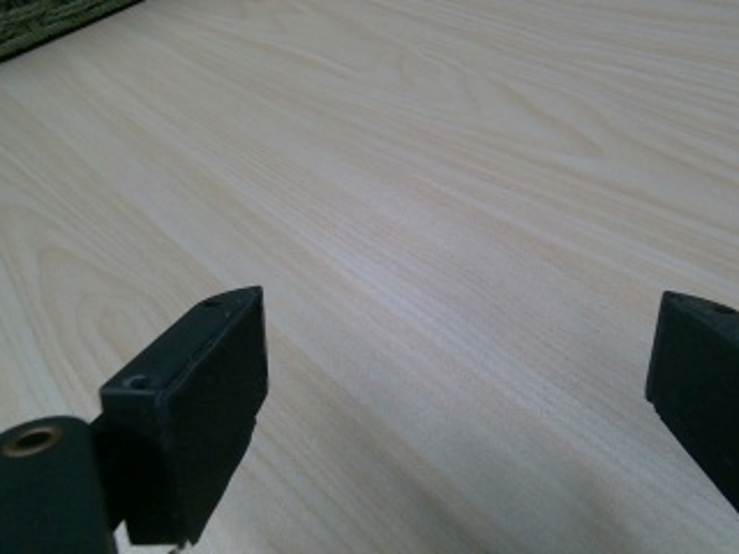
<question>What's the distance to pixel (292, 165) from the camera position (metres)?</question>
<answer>Roughly 0.216 m.</answer>
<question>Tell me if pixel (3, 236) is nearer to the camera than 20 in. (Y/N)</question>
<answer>Y</answer>
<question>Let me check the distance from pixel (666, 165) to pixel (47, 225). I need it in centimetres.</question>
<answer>That's roughly 24.8 cm.</answer>
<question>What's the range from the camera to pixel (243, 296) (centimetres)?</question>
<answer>It's roughly 9.2 cm from the lens.</answer>
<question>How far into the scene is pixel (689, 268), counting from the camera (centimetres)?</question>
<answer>Around 15.0 cm.</answer>
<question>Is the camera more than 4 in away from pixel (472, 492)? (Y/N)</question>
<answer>Y</answer>
